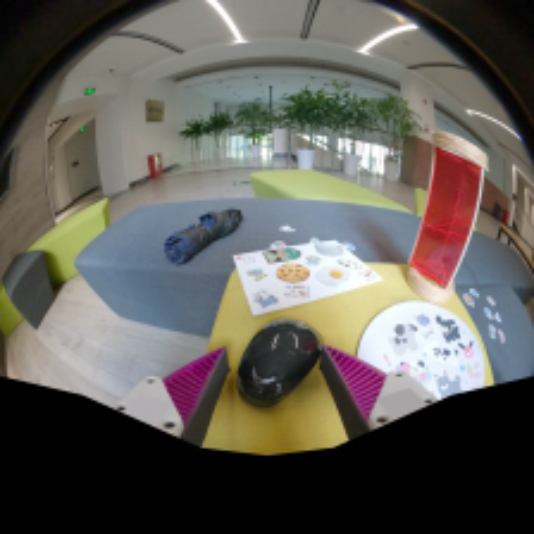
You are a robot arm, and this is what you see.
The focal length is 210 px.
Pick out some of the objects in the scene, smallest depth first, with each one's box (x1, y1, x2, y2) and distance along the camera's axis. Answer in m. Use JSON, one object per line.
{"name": "white sticker sheet", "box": [234, 241, 381, 315], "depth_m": 0.311}
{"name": "dark blue folded umbrella", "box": [164, 210, 243, 265], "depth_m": 0.420}
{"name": "yellow-green bench", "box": [250, 169, 410, 212], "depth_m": 0.975}
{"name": "yellow-green bench", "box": [415, 188, 429, 217], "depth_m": 1.044}
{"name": "green potted plant", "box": [374, 95, 420, 181], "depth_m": 2.703}
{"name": "green potted plant", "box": [343, 95, 377, 174], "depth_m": 2.797}
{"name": "green potted plant", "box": [281, 86, 327, 169], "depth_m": 2.808}
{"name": "green potted plant", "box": [327, 81, 358, 174], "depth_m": 2.850}
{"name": "red fire extinguisher box", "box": [148, 153, 162, 179], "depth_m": 3.963}
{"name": "green potted plant", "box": [205, 112, 234, 160], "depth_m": 4.823}
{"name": "green potted plant", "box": [234, 100, 272, 157], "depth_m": 4.831}
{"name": "green potted plant", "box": [179, 117, 205, 164], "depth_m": 4.891}

